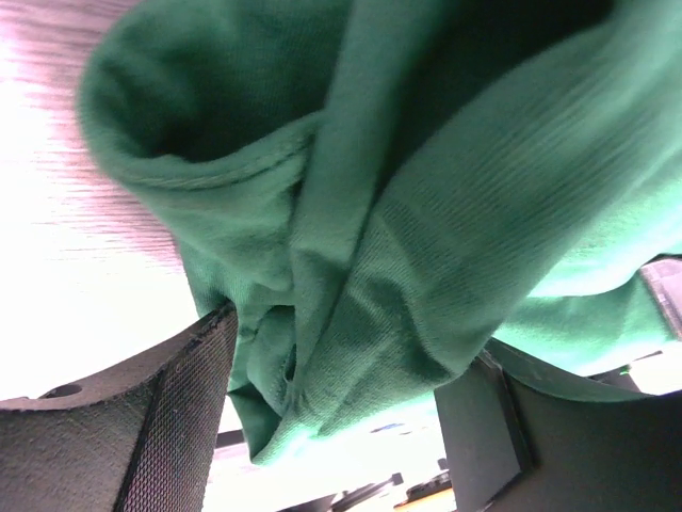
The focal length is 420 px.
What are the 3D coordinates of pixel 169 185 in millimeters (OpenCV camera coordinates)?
(-35, -15, 84)

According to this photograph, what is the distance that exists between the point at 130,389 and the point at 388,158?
6.6cm

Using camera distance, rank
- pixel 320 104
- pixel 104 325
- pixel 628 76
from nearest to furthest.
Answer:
pixel 628 76 → pixel 320 104 → pixel 104 325

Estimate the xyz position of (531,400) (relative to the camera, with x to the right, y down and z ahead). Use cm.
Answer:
(3.1, 2.4, 6.9)

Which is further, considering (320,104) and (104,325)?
(104,325)

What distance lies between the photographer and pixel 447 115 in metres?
0.079

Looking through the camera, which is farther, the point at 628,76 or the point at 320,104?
the point at 320,104

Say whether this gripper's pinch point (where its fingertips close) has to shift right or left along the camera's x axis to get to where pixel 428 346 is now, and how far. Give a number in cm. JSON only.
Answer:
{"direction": "right", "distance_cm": 2.3}

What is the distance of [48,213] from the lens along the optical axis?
9.6 centimetres

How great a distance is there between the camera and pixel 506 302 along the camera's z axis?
85 mm

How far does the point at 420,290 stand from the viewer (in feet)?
0.297

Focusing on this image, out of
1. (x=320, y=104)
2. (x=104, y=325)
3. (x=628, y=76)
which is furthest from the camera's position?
(x=104, y=325)

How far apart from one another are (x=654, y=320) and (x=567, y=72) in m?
0.185

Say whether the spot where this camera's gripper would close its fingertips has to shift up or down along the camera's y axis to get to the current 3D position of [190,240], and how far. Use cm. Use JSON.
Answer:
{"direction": "up", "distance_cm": 2.3}

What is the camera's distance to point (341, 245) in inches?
3.78

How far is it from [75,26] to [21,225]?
0.052 m

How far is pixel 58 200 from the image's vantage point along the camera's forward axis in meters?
0.094

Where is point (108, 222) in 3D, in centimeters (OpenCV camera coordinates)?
(-5.9, -0.9, 10.4)

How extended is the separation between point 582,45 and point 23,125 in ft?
0.324

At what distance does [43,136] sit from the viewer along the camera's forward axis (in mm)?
81

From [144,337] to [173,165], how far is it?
94mm

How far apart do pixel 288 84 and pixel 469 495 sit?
10.3cm

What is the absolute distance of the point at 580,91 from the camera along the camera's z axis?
6.5cm

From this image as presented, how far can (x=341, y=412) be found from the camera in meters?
0.112

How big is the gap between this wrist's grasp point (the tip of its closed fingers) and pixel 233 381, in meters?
0.049

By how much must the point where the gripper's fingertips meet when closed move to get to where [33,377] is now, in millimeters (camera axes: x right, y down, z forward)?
(-111, 26, 4)
